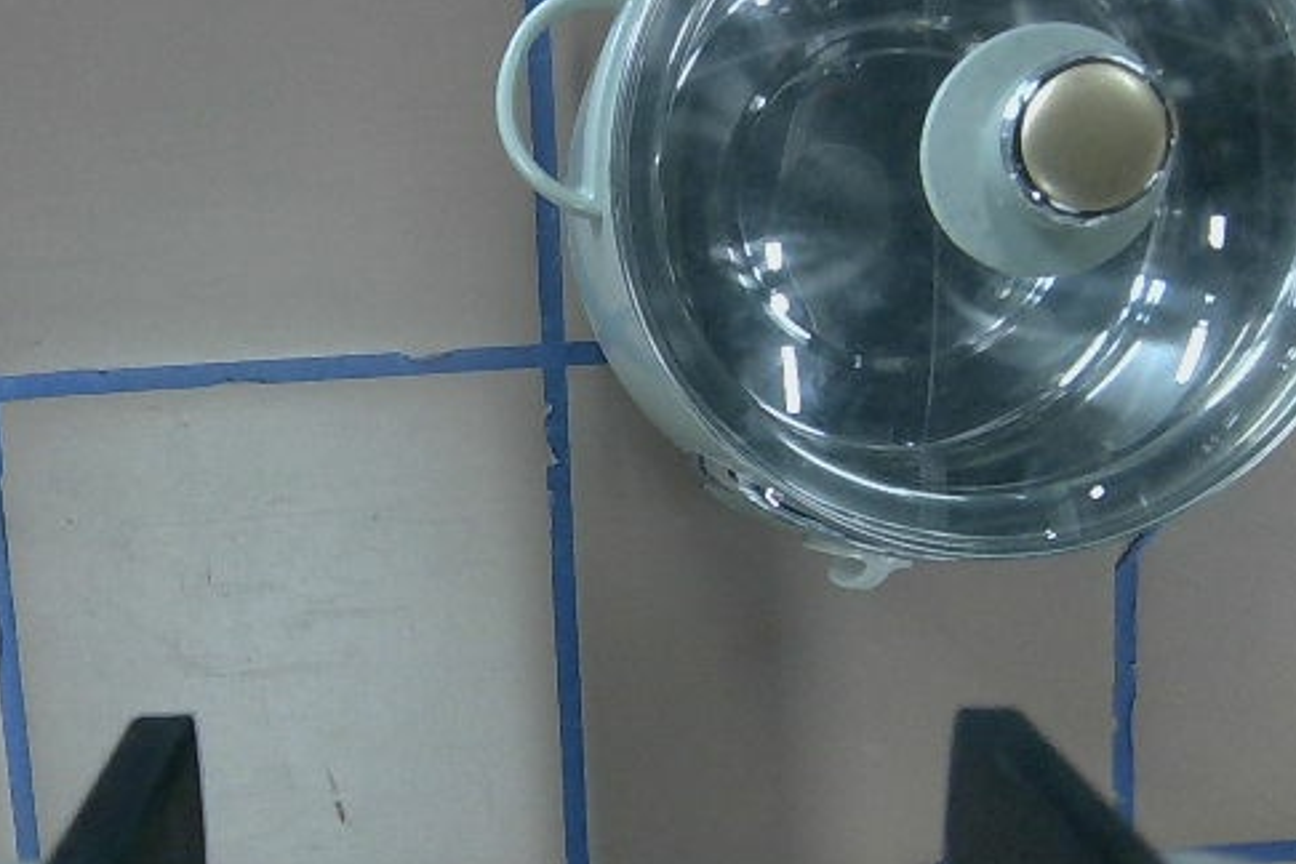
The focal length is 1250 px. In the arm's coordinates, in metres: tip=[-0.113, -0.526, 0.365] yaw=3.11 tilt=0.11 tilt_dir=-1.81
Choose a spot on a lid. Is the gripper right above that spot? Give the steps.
Lid: at (961, 188)
Spot straight below the gripper: (510, 453)
Error right in the picture ≈ 0.121 m
Error up in the picture ≈ 0.089 m
Picture right, in the arm's axes = (cos(yaw), sin(yaw)) = (cos(3.11), sin(3.11)) = (-1.000, 0.032)
Picture up, in the arm's axes = (-sin(yaw), cos(yaw)) = (-0.032, -1.000)
Move = error right × picture right + error up × picture up = 0.121 × (-1.000, 0.032) + 0.089 × (-0.032, -1.000) = (-0.124, -0.085) m
Target = tip + move = (-0.113, -0.526) + (-0.124, -0.085) = (-0.237, -0.611) m
Distance to move = √((-0.124)² + (-0.085)²) = 0.150 m
Lined up (within 0.02 m)? 0.150 ≥ 0.02, so no
